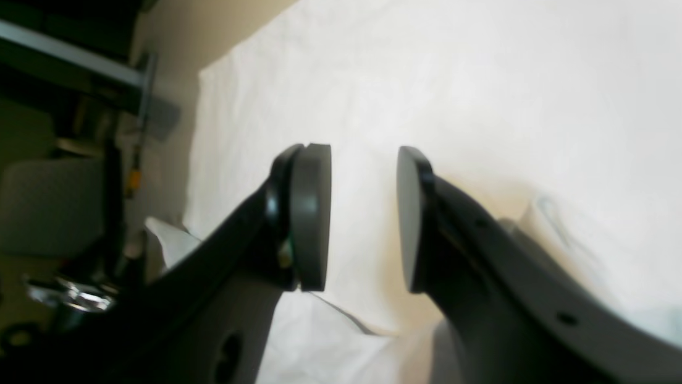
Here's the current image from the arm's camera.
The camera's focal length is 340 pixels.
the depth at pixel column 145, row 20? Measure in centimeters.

roughly 113.6 cm

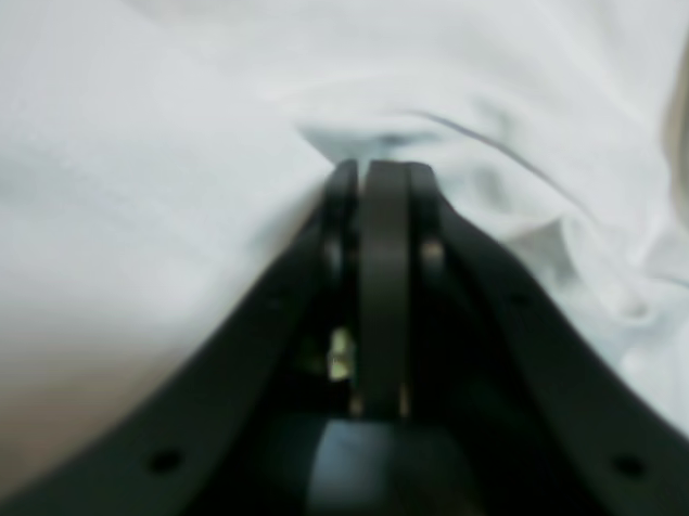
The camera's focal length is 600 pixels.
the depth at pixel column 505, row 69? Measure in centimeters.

roughly 12.9 cm

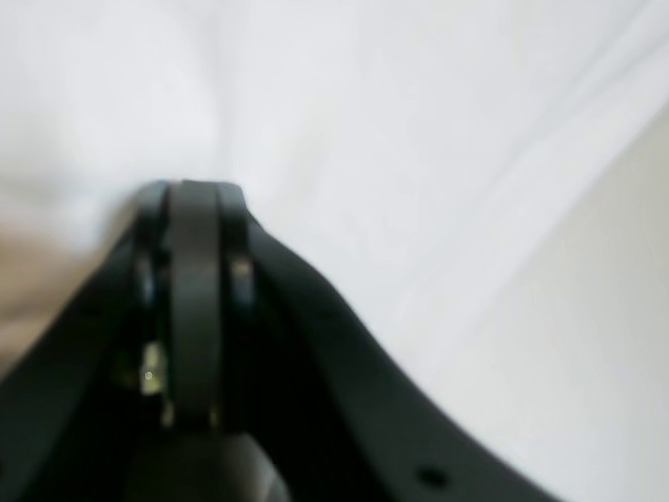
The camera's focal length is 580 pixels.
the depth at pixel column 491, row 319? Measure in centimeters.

roughly 13.7 cm

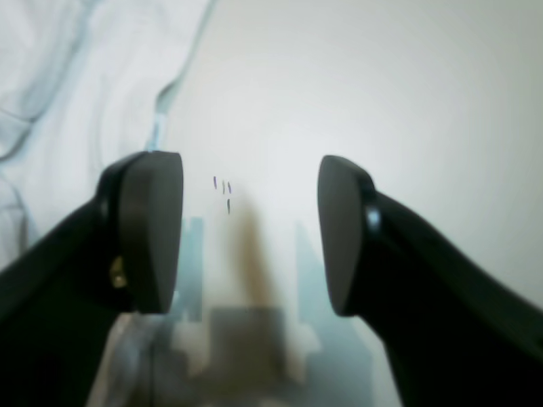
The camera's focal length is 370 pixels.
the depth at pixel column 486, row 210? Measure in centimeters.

roughly 19.9 cm

